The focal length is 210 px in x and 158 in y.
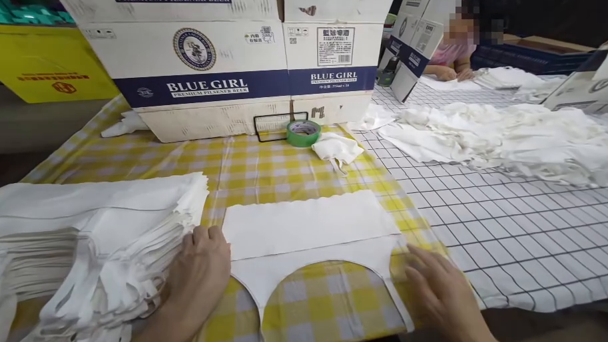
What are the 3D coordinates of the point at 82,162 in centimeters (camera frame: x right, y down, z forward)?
(-53.0, -3.1, 52.4)

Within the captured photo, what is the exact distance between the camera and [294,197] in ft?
1.52

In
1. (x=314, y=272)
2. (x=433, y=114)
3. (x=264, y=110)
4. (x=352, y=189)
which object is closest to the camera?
(x=314, y=272)

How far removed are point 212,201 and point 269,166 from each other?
0.530 feet

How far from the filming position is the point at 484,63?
5.430 feet

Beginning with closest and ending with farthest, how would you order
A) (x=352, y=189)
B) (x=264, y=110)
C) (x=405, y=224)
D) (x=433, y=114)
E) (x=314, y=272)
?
(x=314, y=272), (x=405, y=224), (x=352, y=189), (x=264, y=110), (x=433, y=114)

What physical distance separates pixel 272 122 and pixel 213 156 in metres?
0.20

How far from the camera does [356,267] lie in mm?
364

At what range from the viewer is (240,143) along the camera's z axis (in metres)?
0.59

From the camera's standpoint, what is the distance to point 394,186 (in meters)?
0.49

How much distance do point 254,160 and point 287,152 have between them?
0.303 ft

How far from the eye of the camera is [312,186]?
485mm

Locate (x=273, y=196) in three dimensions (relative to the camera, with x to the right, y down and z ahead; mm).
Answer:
(-63, 71, 462)

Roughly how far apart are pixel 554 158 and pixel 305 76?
66.1 centimetres

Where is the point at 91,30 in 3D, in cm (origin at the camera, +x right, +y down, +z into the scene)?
(-37.7, -33.4, 34.8)

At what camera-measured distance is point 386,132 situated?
644mm

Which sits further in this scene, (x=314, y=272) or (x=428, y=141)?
(x=428, y=141)

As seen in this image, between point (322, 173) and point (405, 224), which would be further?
point (322, 173)

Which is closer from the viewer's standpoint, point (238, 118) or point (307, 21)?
point (307, 21)

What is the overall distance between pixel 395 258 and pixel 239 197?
32.6cm

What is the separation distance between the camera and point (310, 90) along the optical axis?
0.52 meters

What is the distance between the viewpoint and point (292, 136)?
0.58 metres

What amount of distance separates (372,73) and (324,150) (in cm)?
31.1
